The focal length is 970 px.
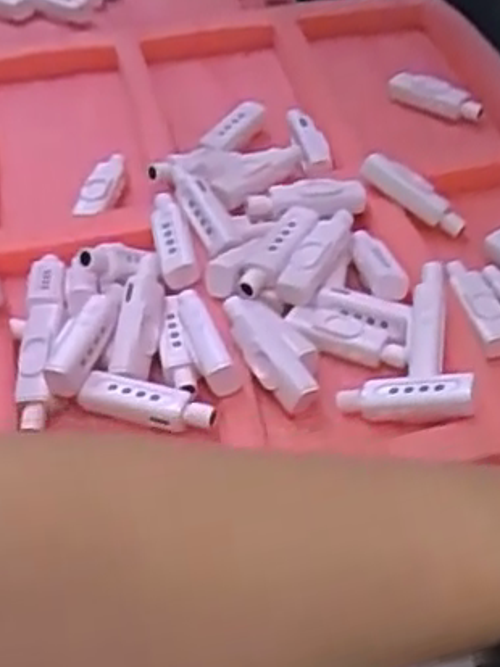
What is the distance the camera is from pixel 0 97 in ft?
1.955

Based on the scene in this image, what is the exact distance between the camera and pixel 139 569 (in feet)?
0.672

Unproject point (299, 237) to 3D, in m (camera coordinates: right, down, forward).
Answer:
(0.022, -0.042, 0.440)

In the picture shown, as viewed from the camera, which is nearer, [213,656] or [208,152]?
[213,656]

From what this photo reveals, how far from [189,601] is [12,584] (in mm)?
37

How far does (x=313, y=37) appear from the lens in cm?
64.4

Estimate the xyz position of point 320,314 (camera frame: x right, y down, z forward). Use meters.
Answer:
(0.031, -0.008, 0.422)

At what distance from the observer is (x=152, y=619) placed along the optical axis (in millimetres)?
207

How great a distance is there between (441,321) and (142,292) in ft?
0.412

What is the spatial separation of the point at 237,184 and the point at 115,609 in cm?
30.7

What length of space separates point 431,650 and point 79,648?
0.294 ft

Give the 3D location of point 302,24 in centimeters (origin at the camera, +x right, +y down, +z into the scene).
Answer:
(3.5, -19.1, 64.1)

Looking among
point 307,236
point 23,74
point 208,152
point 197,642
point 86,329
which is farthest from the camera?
point 23,74

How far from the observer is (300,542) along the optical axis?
21.7 cm

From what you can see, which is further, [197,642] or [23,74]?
[23,74]

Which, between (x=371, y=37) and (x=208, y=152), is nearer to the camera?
(x=208, y=152)

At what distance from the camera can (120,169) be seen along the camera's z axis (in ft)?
1.710

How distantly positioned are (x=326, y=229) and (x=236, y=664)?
263mm

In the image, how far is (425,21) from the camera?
2.077ft

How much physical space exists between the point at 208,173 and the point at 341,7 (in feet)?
0.691

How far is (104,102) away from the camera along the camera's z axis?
58.2 centimetres

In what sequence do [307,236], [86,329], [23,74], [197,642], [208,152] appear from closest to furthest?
[197,642] → [86,329] → [307,236] → [208,152] → [23,74]

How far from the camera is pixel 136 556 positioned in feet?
0.672
